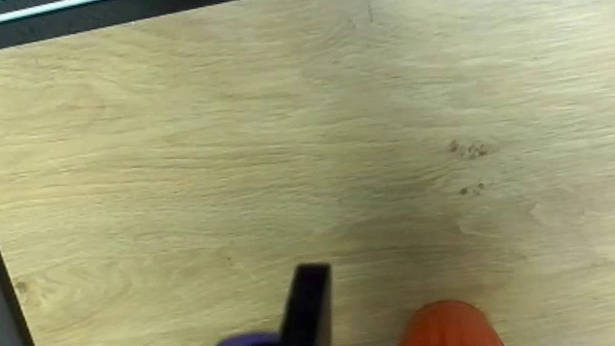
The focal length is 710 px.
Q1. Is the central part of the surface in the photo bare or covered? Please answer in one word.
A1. Bare

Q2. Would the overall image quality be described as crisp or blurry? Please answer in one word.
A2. Blurry

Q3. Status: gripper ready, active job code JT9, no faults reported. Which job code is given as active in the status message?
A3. JT9

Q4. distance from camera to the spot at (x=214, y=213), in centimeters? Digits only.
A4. 49.7

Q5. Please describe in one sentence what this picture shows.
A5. The picture shows a light wood-grain surface with dark edging at the left and upper left, and a dark protruding part, a rounded orange-red object and a small portion of something purple along the bottom edge.

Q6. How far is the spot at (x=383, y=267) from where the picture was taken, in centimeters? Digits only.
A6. 48.7

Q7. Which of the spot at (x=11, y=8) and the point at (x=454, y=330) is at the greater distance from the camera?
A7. spot at (x=11, y=8)

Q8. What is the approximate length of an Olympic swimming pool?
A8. 50 metres

